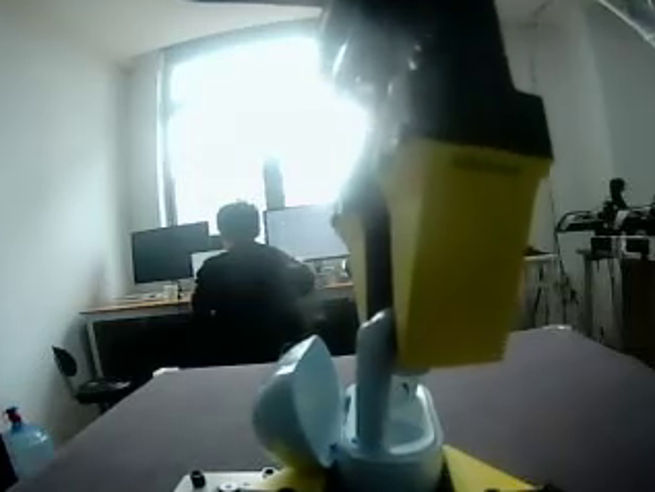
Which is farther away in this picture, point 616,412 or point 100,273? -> point 100,273
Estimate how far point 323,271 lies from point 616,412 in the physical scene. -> 2.11 m
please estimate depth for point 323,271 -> 2.40 m
